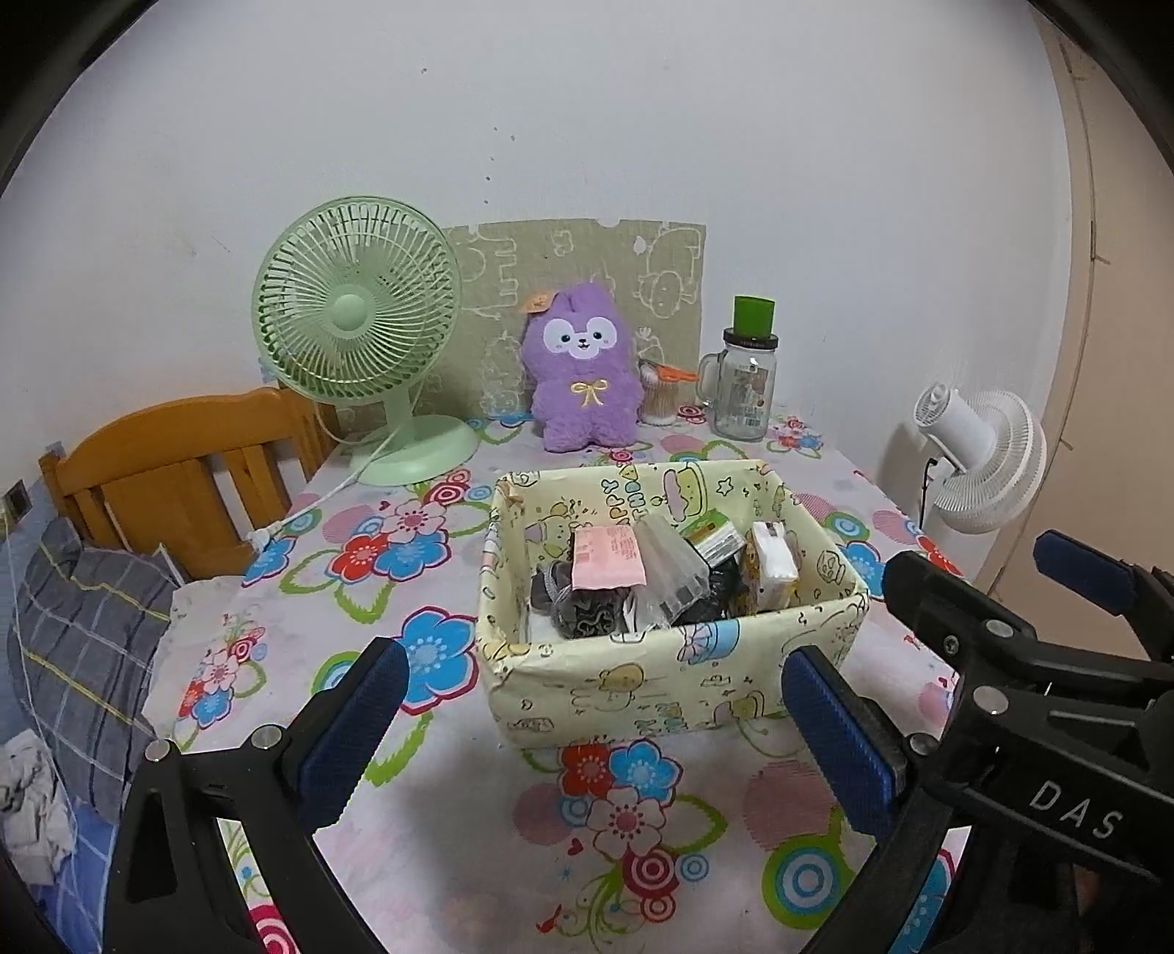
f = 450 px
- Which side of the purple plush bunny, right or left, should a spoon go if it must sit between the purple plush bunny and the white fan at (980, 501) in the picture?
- right
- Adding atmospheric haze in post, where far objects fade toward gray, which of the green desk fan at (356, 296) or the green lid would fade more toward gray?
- the green lid
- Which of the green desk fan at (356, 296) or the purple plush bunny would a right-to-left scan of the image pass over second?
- the green desk fan
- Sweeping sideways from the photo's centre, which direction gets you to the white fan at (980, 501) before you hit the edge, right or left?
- right
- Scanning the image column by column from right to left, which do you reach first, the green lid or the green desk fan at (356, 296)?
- the green lid
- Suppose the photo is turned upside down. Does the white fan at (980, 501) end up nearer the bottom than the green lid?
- no
